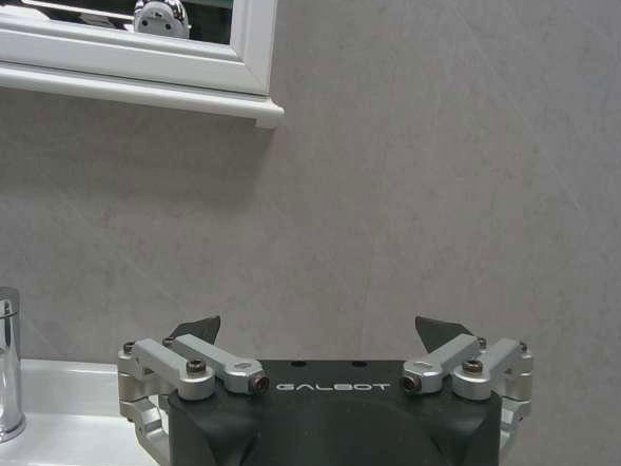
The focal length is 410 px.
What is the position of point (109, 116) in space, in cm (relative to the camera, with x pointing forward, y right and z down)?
(54.5, -27.3, -15.8)

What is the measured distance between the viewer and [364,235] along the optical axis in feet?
2.06

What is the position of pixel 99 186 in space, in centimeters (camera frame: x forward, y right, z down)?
(55.6, -29.1, -6.5)

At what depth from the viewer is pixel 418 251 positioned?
642mm

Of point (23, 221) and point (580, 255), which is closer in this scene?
point (23, 221)

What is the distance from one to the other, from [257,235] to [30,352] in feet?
1.21

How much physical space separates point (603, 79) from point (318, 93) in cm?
43.3

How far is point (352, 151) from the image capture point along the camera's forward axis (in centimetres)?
60.2

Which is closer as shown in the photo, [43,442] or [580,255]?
[43,442]

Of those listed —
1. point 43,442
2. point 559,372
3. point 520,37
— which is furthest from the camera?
point 559,372

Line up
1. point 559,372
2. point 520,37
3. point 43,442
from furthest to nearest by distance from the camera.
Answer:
point 559,372
point 520,37
point 43,442

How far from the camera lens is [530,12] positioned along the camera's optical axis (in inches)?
23.32

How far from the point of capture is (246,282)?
611 mm

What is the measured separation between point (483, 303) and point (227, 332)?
1.342 ft

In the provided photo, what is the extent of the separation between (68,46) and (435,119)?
481mm

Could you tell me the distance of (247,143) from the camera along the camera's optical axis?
0.58 meters

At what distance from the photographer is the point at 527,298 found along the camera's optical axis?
677mm

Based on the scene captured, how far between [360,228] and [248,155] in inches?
7.75

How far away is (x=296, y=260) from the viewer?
618mm

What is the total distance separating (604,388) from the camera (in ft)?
2.37

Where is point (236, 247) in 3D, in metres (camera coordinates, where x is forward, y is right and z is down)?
(0.600, -0.108, 0.021)

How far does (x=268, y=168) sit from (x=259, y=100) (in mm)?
132
